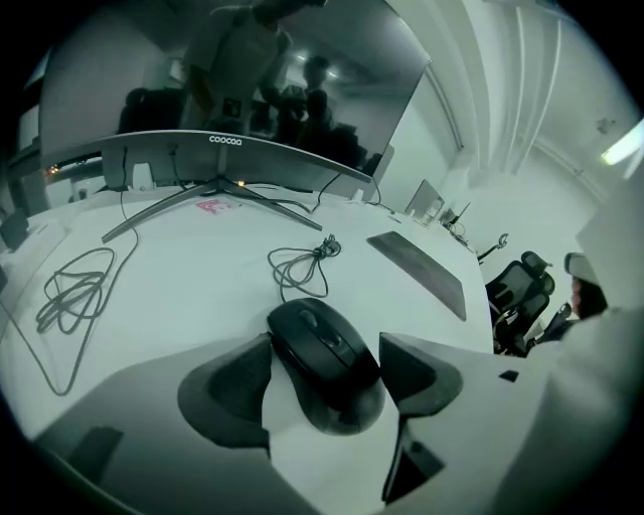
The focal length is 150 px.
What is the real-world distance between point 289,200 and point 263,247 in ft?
0.592

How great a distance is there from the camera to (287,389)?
0.271 ft

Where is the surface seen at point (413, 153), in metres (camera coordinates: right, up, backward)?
(0.695, 0.820, -0.943)

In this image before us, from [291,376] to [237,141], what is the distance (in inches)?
10.64

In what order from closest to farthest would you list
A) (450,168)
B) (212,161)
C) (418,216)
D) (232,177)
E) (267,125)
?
(267,125), (212,161), (232,177), (418,216), (450,168)

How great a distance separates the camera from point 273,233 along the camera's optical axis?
0.217 meters

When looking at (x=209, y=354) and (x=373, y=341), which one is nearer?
(x=209, y=354)

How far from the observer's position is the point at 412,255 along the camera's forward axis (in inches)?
13.76

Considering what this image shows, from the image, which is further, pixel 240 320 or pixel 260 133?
pixel 260 133

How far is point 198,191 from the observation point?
7.98 inches

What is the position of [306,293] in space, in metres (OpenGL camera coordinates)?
(-0.018, -0.036, -0.154)

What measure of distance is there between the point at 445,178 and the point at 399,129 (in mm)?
1322

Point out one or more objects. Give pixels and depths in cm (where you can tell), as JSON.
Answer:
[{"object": "coiled black cable", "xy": [303, 265]}, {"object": "white bench", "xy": [182, 252], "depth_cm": 13.1}, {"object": "black plastic computer mouse", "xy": [317, 337], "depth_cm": 10.1}]

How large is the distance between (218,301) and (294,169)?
13.83 inches

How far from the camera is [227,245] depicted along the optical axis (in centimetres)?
16.5

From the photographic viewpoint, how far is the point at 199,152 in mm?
200

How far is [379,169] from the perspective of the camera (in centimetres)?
50.6

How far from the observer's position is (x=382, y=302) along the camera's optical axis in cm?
18.4
